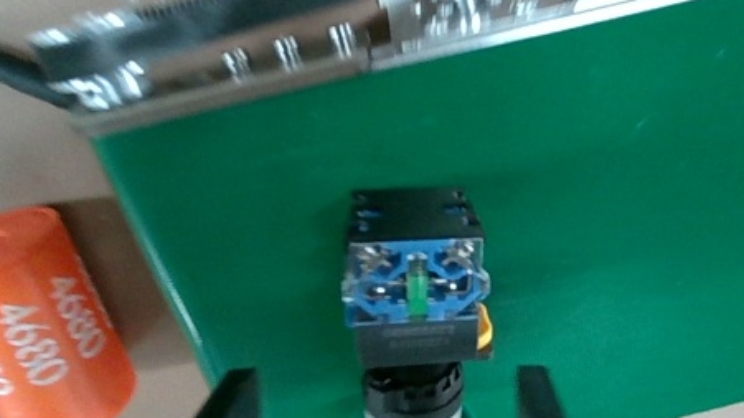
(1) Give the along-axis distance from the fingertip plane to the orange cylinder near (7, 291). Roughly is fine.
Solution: 5 cm
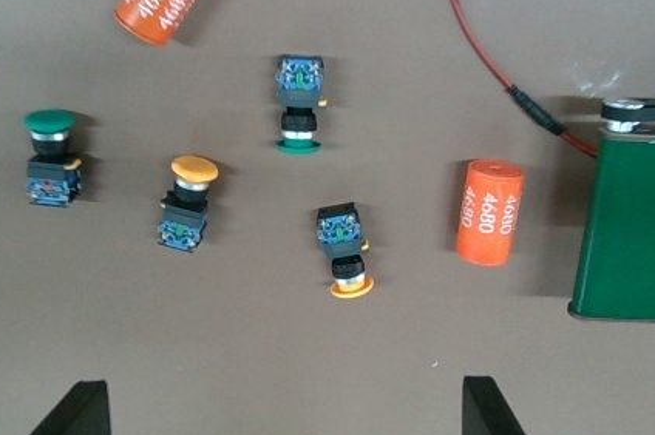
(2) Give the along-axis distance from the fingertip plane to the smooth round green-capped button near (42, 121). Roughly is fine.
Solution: 33 cm
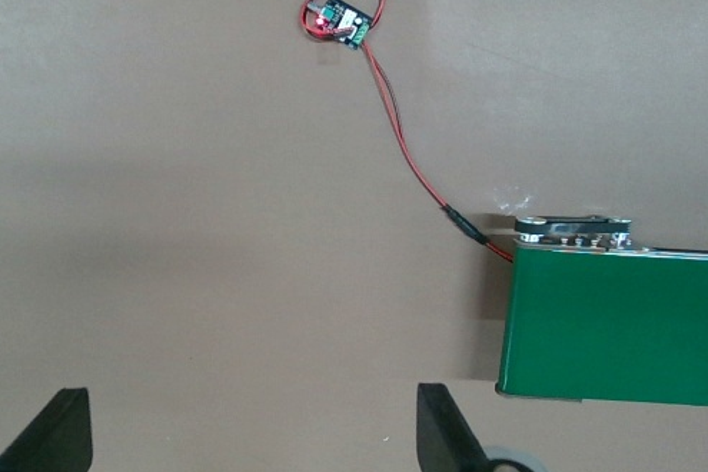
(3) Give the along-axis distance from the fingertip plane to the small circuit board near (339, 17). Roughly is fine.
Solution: 40 cm
